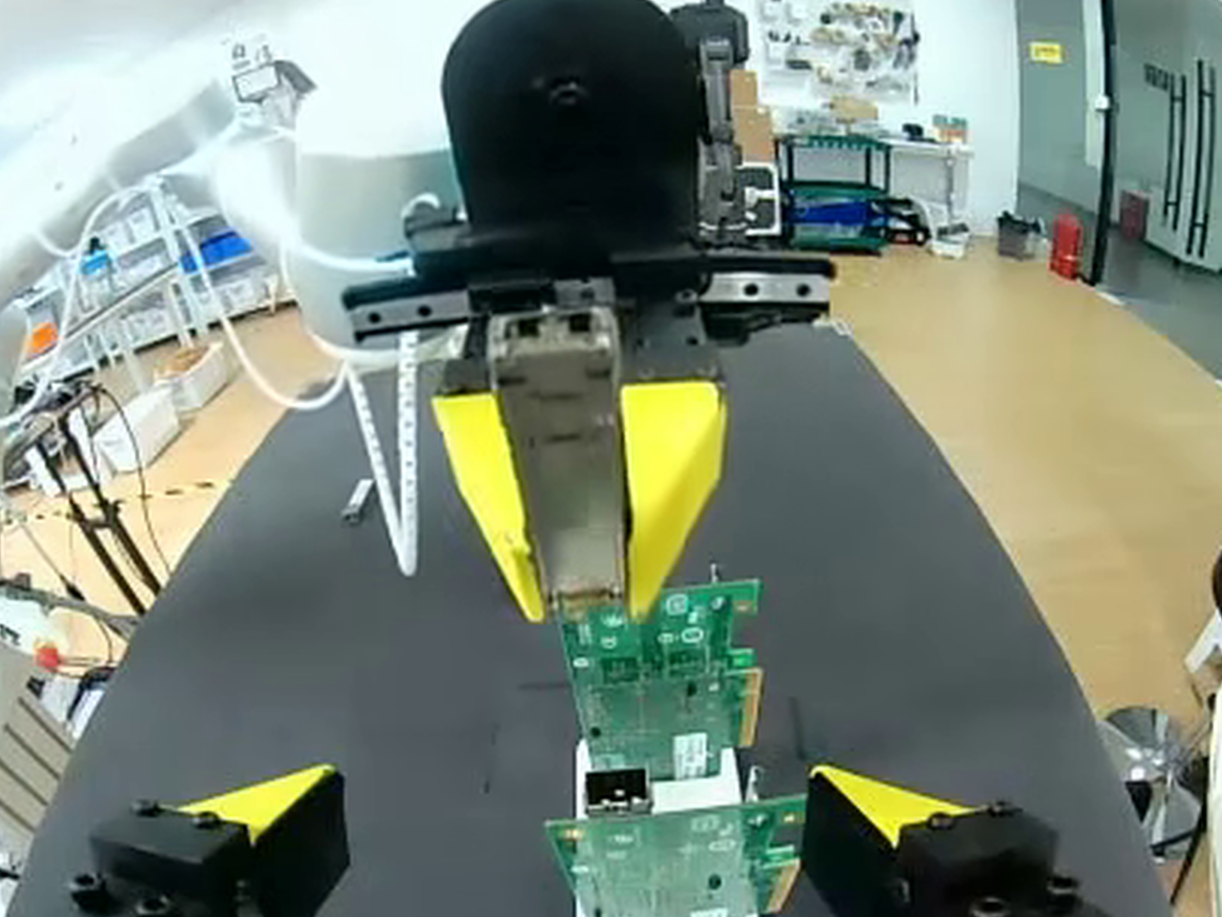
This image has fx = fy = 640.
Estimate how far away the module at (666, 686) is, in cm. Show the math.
Physical size: about 6.6 cm
Endpoints: (578, 700), (757, 672)
Size in the image = sqrt((757 - 578)^2 + (700 - 672)^2) = 181 px
Depth = focal length * physical size / size in the image = 640 * 6.6 / 181 = 23.3 cm
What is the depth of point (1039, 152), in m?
2.934
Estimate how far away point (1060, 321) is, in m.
2.427
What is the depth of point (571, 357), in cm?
6.6
